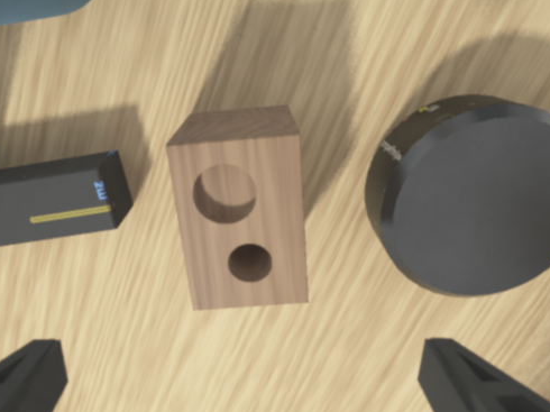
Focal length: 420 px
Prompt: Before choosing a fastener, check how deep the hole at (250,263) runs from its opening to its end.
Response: Roughly 2.3 centimeters

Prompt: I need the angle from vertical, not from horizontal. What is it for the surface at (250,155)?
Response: Roughly 90°

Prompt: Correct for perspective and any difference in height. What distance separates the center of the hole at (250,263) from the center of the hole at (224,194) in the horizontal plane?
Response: Roughly 2.8 centimeters

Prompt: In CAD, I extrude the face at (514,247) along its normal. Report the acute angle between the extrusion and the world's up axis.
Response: Roughly 0°

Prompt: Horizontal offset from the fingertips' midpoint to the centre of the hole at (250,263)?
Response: Roughly 0.6 centimeters

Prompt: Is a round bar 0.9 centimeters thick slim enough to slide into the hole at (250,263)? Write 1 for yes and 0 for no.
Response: 1

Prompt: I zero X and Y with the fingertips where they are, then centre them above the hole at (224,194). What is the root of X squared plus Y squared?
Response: Roughly 2.2 centimeters

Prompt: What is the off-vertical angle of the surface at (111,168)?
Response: Roughly 0°

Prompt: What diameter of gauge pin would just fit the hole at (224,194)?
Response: Roughly 2.2 centimeters

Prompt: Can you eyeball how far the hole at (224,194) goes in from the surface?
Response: Roughly 0.6 centimeters

